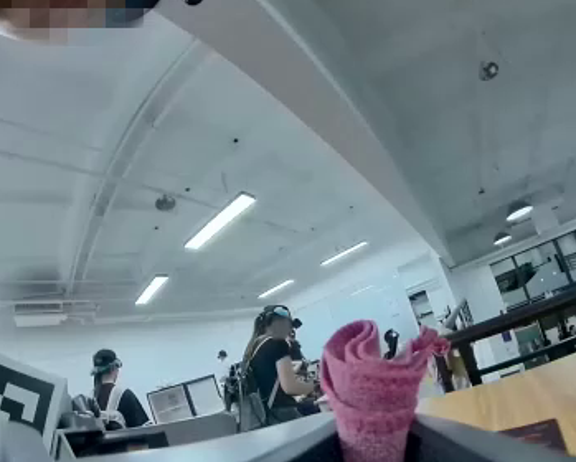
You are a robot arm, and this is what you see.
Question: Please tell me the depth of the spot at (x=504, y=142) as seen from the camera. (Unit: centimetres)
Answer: About 312.3 cm

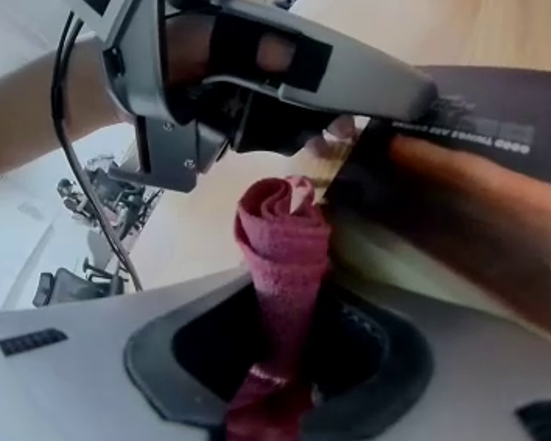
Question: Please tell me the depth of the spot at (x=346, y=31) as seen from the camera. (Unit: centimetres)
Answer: About 18.8 cm

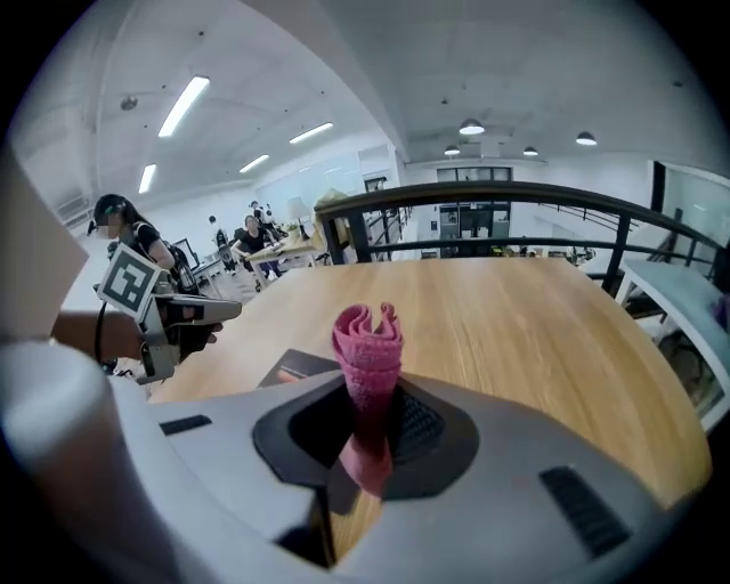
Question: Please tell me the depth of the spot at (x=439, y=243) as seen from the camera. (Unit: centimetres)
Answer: About 69.0 cm

